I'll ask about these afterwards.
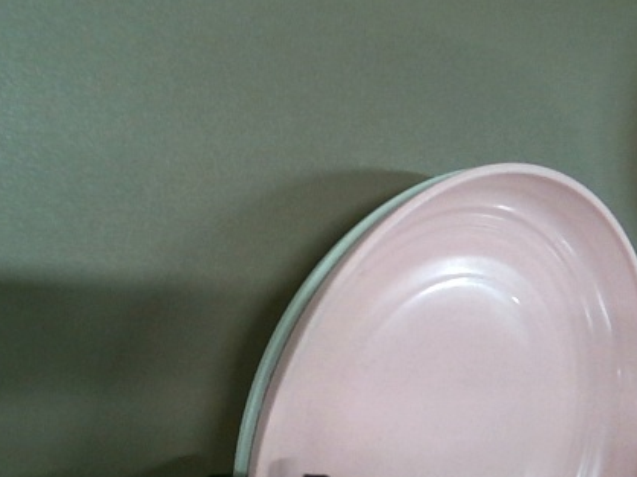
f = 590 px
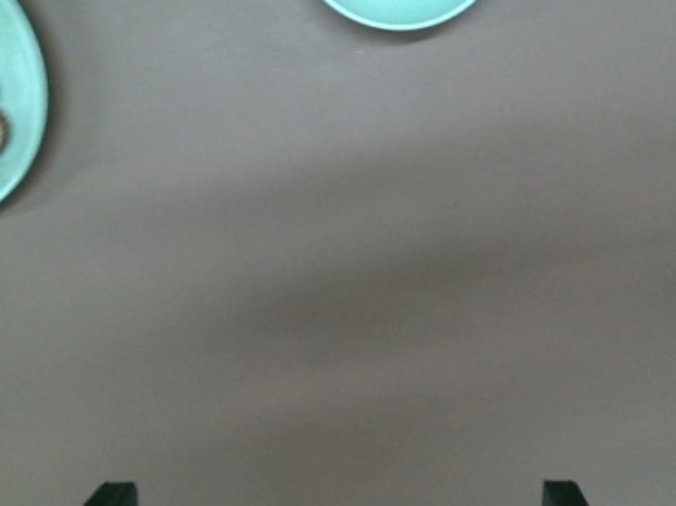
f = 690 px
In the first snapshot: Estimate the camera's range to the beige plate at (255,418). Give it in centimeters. Roughly 16.3 cm.
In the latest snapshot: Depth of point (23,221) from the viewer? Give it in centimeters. It's roughly 49.3 cm from the lens.
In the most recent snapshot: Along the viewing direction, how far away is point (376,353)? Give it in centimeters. The depth is 51.6 cm.
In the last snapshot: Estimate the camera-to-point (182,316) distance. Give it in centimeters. Roughly 51.1 cm from the viewpoint.
